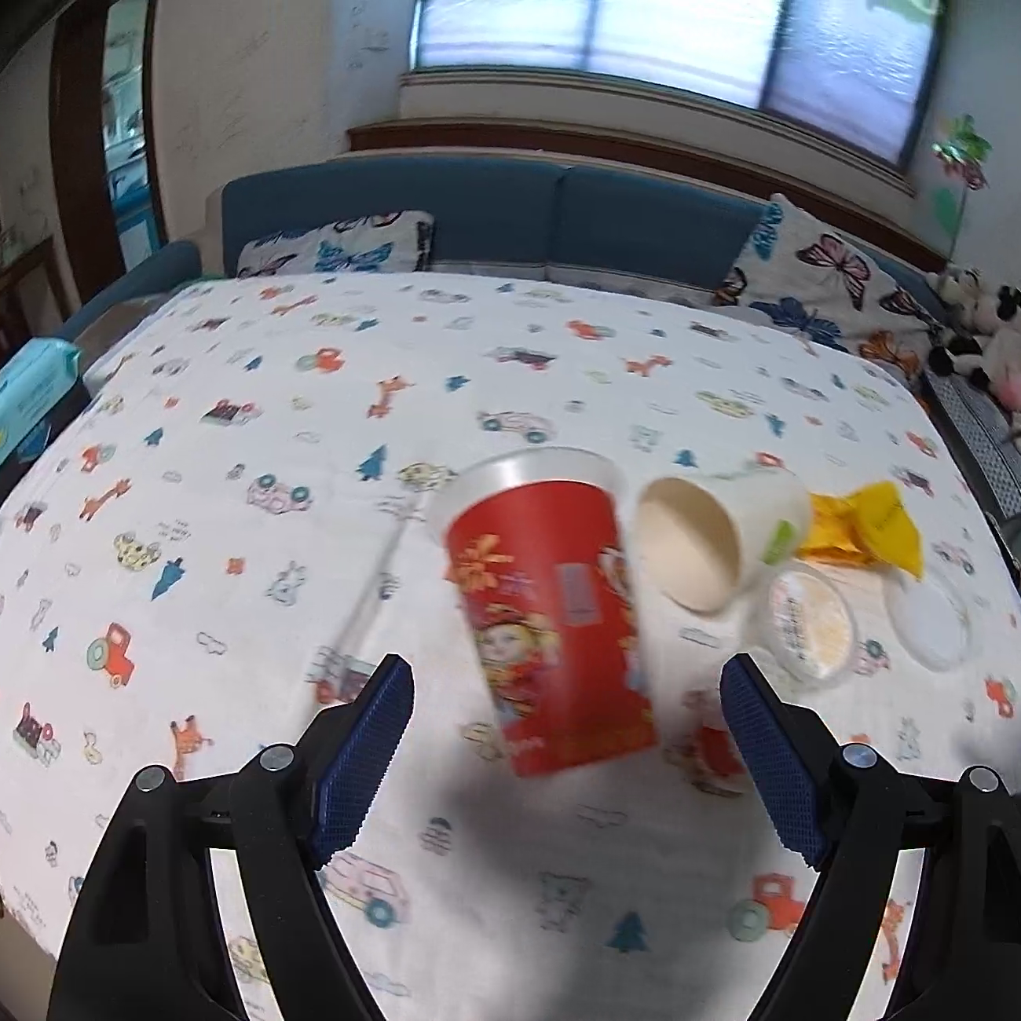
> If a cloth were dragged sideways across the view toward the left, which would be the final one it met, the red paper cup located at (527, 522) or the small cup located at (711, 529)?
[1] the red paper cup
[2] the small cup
[1]
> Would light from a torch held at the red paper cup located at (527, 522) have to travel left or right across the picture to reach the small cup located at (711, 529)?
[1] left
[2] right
[2]
